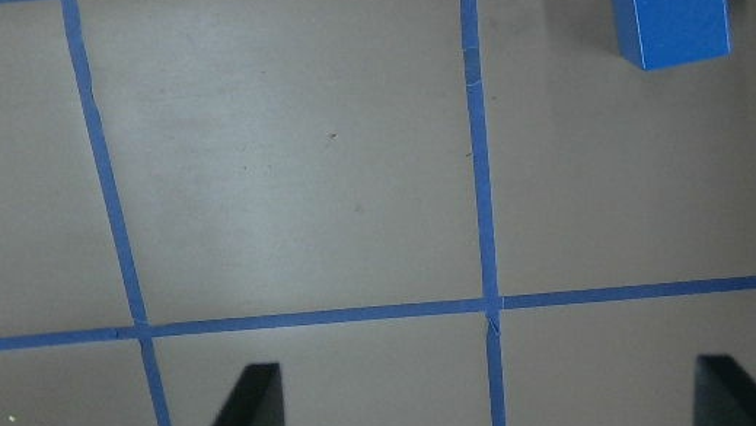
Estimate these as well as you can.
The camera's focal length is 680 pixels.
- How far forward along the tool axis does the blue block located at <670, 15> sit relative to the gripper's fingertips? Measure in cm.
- 22 cm
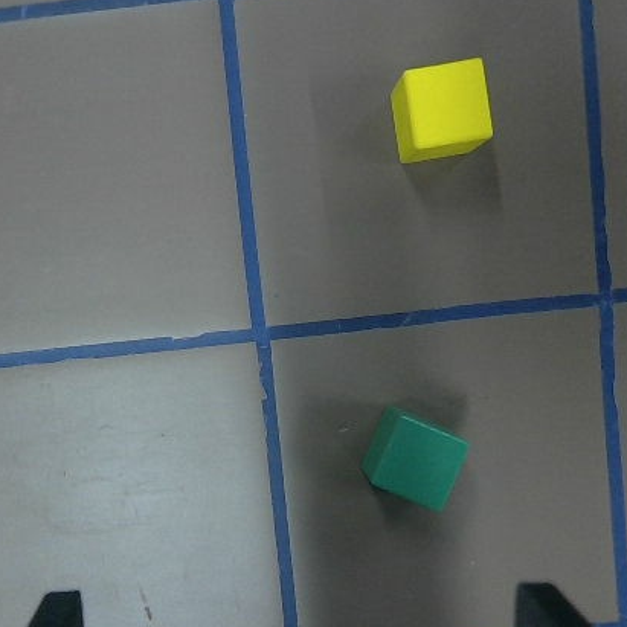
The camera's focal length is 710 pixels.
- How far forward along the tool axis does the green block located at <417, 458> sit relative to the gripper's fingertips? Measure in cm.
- 30 cm
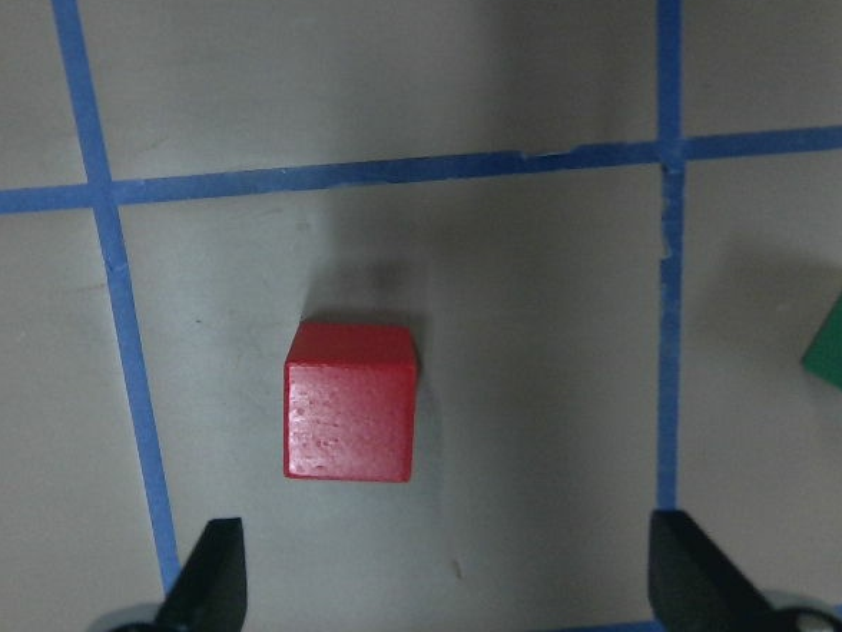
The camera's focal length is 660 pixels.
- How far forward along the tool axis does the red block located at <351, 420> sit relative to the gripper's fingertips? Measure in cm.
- 8 cm
